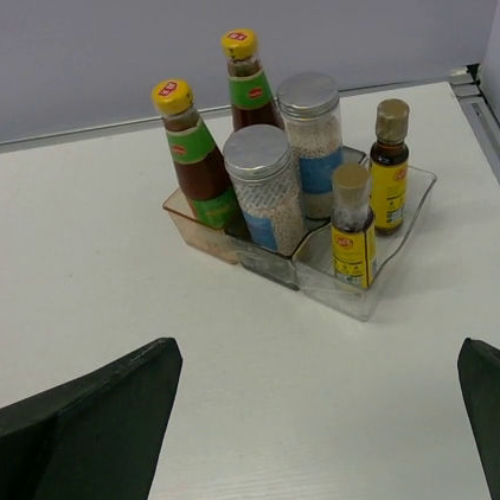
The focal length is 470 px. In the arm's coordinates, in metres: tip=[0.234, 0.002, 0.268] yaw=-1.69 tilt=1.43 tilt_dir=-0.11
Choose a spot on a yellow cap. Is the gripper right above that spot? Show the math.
Yellow cap: at (171, 95)
Where the gripper would land: (349, 491)
Gap right in the image ≈ -0.126 m
Gap up in the image ≈ 0.265 m
Image right, in the arm's axes = (cos(yaw), sin(yaw)) = (cos(-1.69), sin(-1.69)) = (-0.119, -0.993)
Image up, in the arm's axes = (-sin(yaw), cos(yaw)) = (0.993, -0.119)
Move = gap right × image right + gap up × image up = -0.126 × (-0.119, -0.993) + 0.265 × (0.993, -0.119) = (0.278, 0.094) m
New position = tip + move = (0.234, 0.002) + (0.278, 0.094) = (0.512, 0.096) m
Distance to move = √(0.278² + 0.094²) = 0.293 m
Lined up (within 0.02 m)? 0.293 ≥ 0.02, so no
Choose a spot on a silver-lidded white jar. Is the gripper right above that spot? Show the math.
Silver-lidded white jar: at (257, 154)
Where the gripper would land: (349, 491)
Gap right in the image ≈ -0.061 m
Gap up in the image ≈ 0.233 m
Image right, in the arm's axes = (cos(yaw), sin(yaw)) = (cos(-1.69), sin(-1.69)) = (-0.119, -0.993)
Image up, in the arm's axes = (-sin(yaw), cos(yaw)) = (0.993, -0.119)
Move = gap right × image right + gap up × image up = -0.061 × (-0.119, -0.993) + 0.233 × (0.993, -0.119) = (0.239, 0.033) m
New position = tip + move = (0.234, 0.002) + (0.239, 0.033) = (0.473, 0.035) m
Distance to move = √(0.239² + 0.033²) = 0.241 m
Lined up (within 0.02 m)? 0.241 ≥ 0.02, so no
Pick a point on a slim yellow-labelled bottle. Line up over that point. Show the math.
Slim yellow-labelled bottle: at (389, 153)
Where the gripper would land: (349, 491)
Gap right in the image ≈ 0.049 m
Gap up in the image ≈ 0.263 m
Image right, in the arm's axes = (cos(yaw), sin(yaw)) = (cos(-1.69), sin(-1.69)) = (-0.119, -0.993)
Image up, in the arm's axes = (-sin(yaw), cos(yaw)) = (0.993, -0.119)
Move = gap right × image right + gap up × image up = 0.049 × (-0.119, -0.993) + 0.263 × (0.993, -0.119) = (0.255, -0.080) m
New position = tip + move = (0.234, 0.002) + (0.255, -0.080) = (0.489, -0.078) m
Distance to move = √(0.255² + (-0.080)²) = 0.267 m
Lined up to begin with (within 0.02 m)? 0.267 ≥ 0.02, so no
